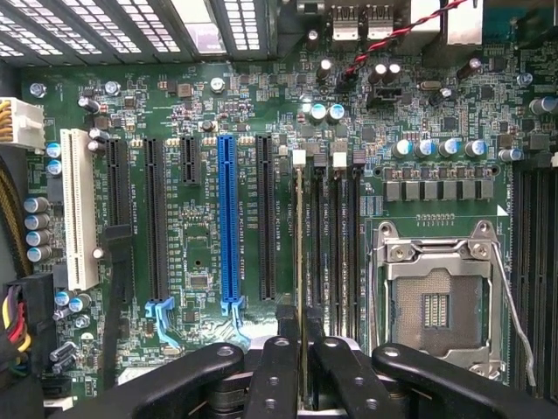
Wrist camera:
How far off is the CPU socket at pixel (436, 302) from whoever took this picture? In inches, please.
7.7 in
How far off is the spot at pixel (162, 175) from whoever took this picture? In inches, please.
7.6 in
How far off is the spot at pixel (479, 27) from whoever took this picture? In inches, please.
6.4 in
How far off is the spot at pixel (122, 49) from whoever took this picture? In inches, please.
6.9 in
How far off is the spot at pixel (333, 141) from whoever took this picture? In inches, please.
7.6 in
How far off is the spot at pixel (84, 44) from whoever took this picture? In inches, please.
6.6 in
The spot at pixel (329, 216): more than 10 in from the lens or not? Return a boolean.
false
